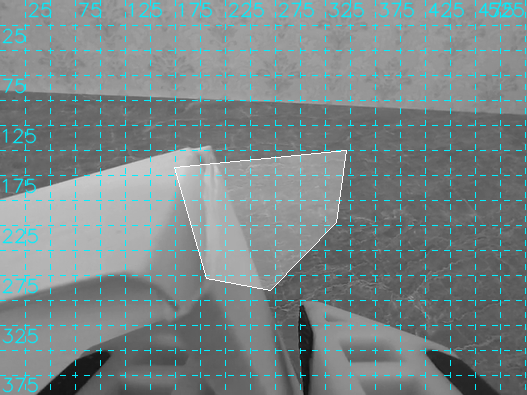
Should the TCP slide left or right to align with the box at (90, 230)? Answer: The lateral correction needed for the box at (90, 230) is to the left.
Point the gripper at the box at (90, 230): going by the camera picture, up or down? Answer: To be aimed dead at the box at (90, 230), I should move in my camera view up.
